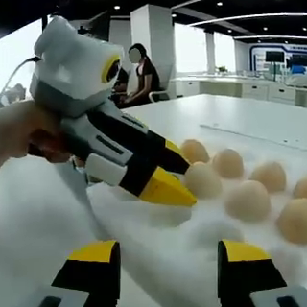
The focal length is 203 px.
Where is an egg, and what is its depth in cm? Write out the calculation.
Location: (201, 180)
Edge pixels: (190, 167), (218, 195)
Size in pixels = √((218 − 190)² + (195 − 167)²) = 40 px
Real size ≈ 4.0 cm
Distance from the camera = focal length × real size ÷ size in pixels = 203 × 4.0 ÷ 40 = 20.3 cm
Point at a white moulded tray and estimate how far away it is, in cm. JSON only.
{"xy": [146, 237], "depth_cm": 14.9}
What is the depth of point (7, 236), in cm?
16.4
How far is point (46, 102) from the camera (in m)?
0.15
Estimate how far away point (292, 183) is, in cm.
18.7
